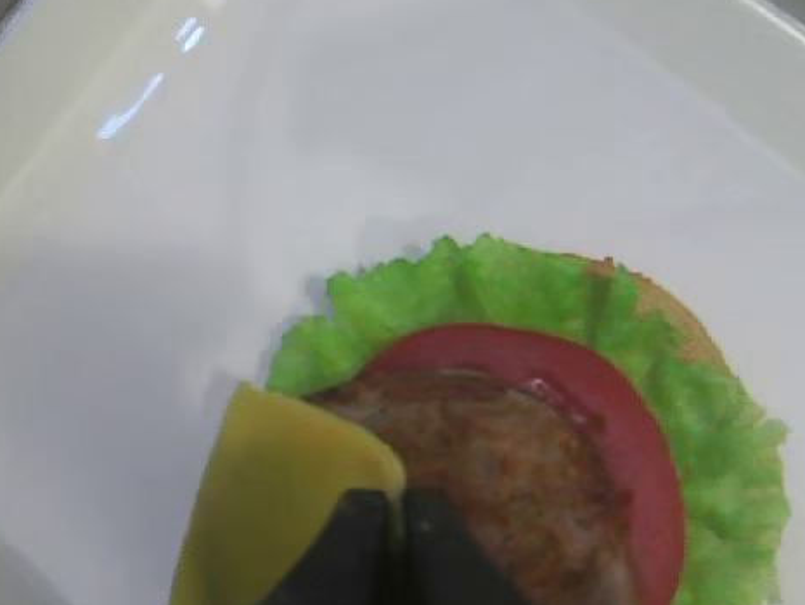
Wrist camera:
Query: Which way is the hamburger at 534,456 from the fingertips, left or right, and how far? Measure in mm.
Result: Right 27 millimetres
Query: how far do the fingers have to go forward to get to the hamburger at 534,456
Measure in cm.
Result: About 4.2 centimetres
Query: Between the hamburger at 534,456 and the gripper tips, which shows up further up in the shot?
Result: The hamburger at 534,456
